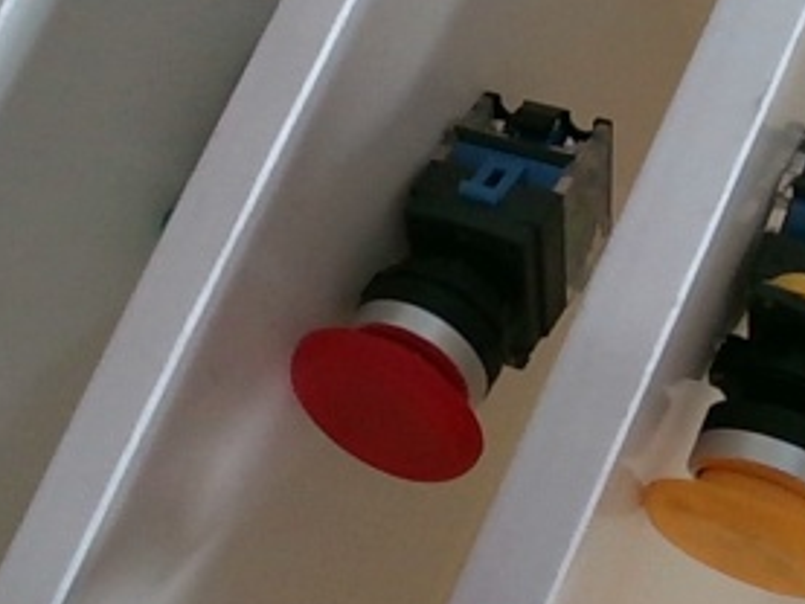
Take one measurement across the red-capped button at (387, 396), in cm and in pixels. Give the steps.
True size ~ 3.7 cm
Edges: (295, 351), (480, 443)
Apparent size = sqrt((480 - 295)**2 + (443 - 351)**2) = 207 px
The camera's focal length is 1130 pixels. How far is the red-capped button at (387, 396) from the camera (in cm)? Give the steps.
Depth = focal length * true size / apparent size = 1130 * 3.7 / 207 = 20.2 cm
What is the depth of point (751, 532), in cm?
18.6
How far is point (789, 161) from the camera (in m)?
0.20
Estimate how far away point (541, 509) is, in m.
0.14
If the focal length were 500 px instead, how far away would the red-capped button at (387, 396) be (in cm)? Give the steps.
Depth = focal length * true size / apparent size = 500 * 3.7 / 207 = 8.9 cm
